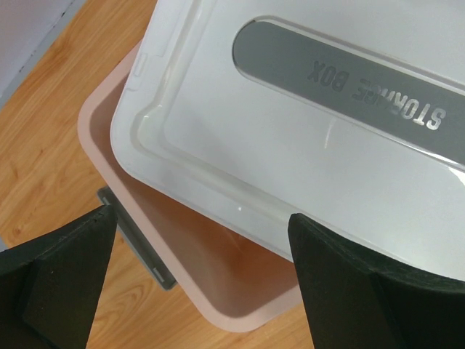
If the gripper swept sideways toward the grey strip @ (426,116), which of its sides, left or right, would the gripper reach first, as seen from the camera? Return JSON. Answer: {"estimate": "left"}
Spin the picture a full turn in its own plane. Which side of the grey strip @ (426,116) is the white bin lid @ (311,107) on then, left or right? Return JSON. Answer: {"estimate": "left"}
